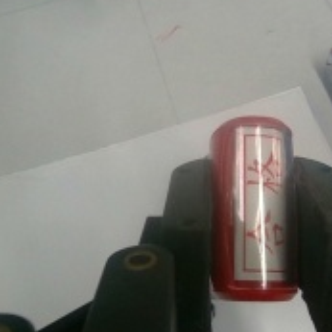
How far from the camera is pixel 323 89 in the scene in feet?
0.614

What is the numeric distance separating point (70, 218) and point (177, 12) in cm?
11.5

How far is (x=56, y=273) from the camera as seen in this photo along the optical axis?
0.171m

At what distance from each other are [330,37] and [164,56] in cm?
8.2

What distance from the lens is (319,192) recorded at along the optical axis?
80 millimetres

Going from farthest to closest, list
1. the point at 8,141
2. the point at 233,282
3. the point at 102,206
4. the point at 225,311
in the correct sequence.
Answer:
1. the point at 8,141
2. the point at 102,206
3. the point at 225,311
4. the point at 233,282

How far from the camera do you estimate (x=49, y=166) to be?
0.615ft

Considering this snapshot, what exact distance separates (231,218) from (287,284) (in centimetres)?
1.8

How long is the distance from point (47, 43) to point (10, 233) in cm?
9.6

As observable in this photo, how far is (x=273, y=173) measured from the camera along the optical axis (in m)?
0.089

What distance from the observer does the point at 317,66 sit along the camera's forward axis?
0.631 feet

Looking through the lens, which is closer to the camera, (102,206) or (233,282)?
(233,282)

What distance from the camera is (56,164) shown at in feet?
0.615

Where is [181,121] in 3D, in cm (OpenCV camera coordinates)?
(0.8, -2.0, 19.1)

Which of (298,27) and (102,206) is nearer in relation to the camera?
(102,206)

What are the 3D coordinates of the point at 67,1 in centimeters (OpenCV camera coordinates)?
(-5.0, -8.6, 22.5)

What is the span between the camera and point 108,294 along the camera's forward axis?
6.2 cm
